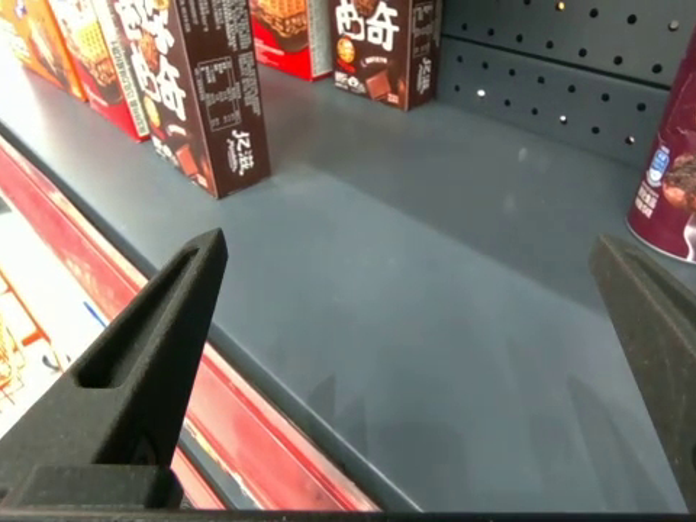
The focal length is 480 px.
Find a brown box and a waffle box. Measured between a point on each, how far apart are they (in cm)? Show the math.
Brown box: pixel (384, 29), depth ≈ 41.7 cm
Waffle box: pixel (187, 38), depth ≈ 26.5 cm
Offset across the image ≈ 13.7 cm
Depth offset = 41.7 - 26.5 = 15.2 cm
Straight-line distance = sqrt(offset across the image^2 + depth offset^2) = sqrt(13.7^2 + 15.2^2) = 20.5 cm
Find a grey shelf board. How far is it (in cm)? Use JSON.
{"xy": [413, 325], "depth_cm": 25.2}
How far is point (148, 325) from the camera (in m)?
0.09
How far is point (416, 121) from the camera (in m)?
0.44
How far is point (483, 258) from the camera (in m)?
0.29
